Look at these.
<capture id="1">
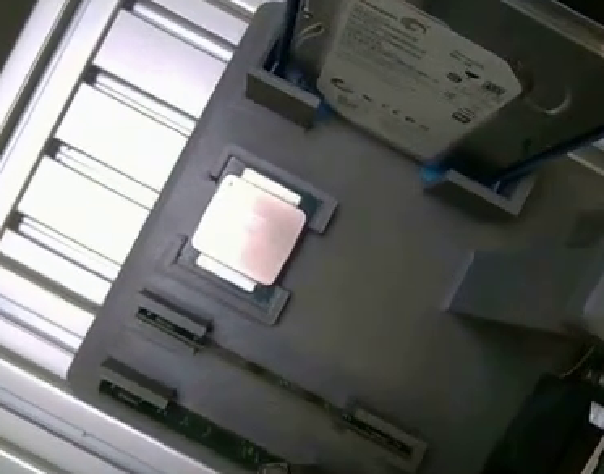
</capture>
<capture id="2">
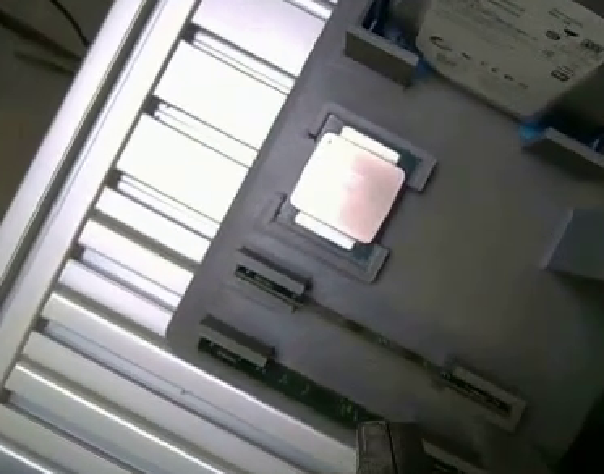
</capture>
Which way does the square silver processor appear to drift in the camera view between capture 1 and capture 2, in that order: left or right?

right

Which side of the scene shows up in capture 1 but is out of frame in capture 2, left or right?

right

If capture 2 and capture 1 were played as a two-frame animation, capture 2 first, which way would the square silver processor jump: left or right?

left

